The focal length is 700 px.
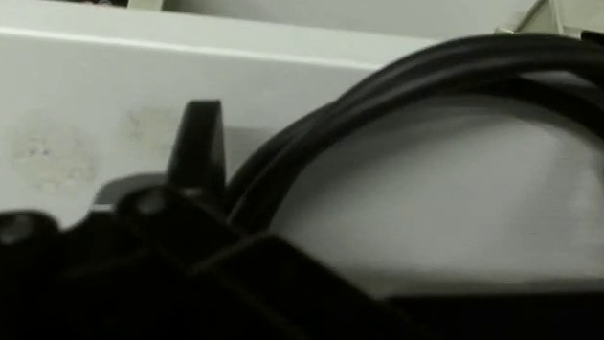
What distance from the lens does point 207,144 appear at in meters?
0.137

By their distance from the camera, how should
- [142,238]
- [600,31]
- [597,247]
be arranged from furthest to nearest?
[600,31] > [597,247] > [142,238]

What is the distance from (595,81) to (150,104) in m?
0.111

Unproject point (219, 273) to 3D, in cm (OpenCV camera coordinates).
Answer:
(-1.0, 1.3, 9.1)

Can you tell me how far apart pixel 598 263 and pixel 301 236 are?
91 millimetres

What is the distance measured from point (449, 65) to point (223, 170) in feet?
0.181

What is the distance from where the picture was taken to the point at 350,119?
6.18 inches

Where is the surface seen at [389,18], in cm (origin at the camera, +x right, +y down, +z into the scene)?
(6.4, -11.2, 51.1)

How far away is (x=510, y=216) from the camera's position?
8.07 inches

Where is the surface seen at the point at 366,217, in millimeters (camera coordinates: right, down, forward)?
(19, 14, 207)

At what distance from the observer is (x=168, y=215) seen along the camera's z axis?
0.112 meters

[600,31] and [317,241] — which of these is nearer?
[317,241]

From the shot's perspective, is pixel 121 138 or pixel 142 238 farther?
pixel 121 138

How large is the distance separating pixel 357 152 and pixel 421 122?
0.019 metres

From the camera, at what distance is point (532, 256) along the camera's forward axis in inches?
8.47

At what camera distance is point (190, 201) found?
0.118 m

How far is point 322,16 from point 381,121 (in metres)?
0.341

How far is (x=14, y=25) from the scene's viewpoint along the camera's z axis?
17.0 cm

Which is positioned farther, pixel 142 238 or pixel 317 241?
pixel 317 241

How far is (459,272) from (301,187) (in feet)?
0.199

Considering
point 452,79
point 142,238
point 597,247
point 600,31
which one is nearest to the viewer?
point 142,238

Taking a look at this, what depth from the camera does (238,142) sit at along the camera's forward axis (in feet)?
0.619

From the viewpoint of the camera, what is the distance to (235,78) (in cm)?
17.7
